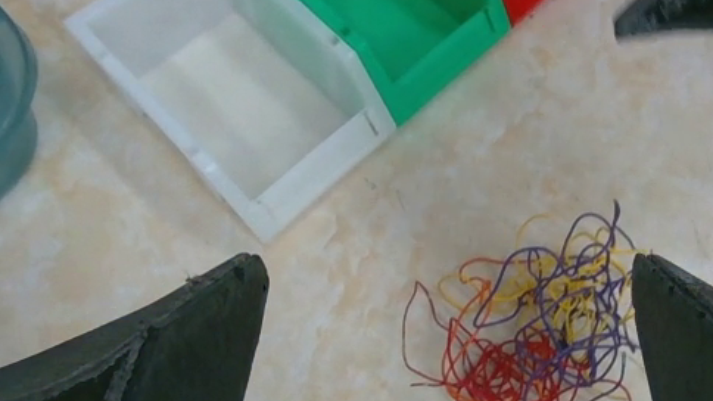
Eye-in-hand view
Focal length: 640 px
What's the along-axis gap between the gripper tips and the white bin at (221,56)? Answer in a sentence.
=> The forward distance from the fingertips along the tool axis to the white bin at (221,56) is 30.6 cm.
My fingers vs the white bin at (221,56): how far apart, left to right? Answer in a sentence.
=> The sideways correction needed to align the end effector with the white bin at (221,56) is 17.1 cm to the left.
